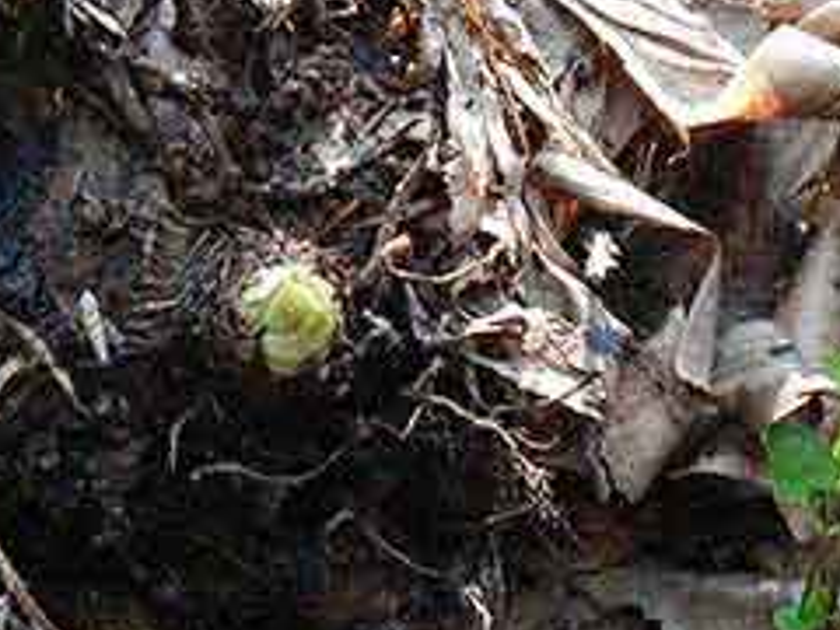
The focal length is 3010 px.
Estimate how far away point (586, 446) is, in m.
0.767
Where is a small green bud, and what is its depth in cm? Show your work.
Location: (292, 316)
Endpoints: (281, 264), (299, 372)
Apparent span = sqrt((299 - 281)^2 + (372 - 264)^2) = 109 px
Actual span ≈ 2.6 cm
Depth = focal length * actual span / apparent span = 3010 * 2.6 / 109 = 71.8 cm
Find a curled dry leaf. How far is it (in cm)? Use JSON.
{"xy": [705, 614], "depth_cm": 78.2}
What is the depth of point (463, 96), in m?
0.753
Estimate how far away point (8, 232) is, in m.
0.725
